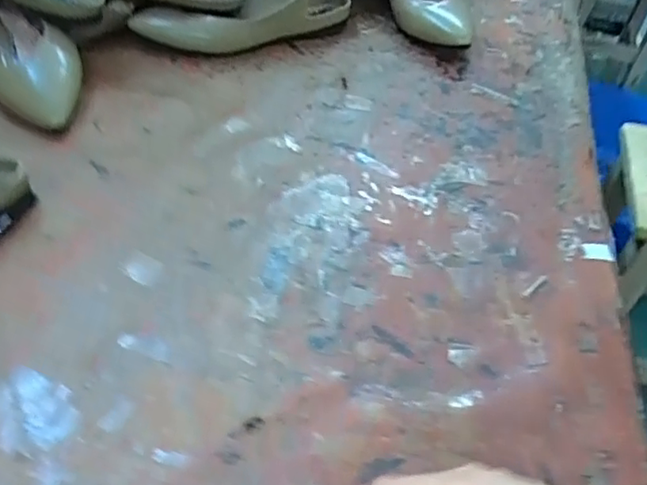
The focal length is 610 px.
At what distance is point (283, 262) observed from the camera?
46.6cm

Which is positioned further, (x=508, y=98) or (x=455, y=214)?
(x=508, y=98)

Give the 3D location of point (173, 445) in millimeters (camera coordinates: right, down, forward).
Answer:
(-89, 120, 363)

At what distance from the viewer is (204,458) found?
1.180ft

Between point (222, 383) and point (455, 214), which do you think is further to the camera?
point (455, 214)

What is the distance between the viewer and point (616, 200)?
1.008m

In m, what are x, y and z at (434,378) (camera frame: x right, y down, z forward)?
(0.073, 0.089, 0.411)

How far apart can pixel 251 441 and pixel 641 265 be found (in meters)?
0.670

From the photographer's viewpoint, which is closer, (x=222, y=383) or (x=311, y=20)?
(x=222, y=383)

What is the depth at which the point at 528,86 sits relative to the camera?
64.5 cm

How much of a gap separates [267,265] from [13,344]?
18.2cm

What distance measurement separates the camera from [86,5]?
1.914ft

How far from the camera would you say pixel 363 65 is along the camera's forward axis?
66.5 centimetres

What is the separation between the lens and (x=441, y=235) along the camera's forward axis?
1.645 ft

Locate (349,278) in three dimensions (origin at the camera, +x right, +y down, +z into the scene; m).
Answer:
(0.019, 0.027, 0.458)

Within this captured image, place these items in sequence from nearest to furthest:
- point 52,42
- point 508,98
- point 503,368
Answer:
point 503,368
point 52,42
point 508,98

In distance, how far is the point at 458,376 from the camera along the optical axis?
41.4 centimetres

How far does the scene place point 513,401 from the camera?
0.402m

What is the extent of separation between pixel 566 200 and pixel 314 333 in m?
0.265

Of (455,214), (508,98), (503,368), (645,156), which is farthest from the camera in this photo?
(645,156)

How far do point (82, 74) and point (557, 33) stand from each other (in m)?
0.530

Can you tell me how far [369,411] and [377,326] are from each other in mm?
65

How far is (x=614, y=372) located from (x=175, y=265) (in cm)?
31.7
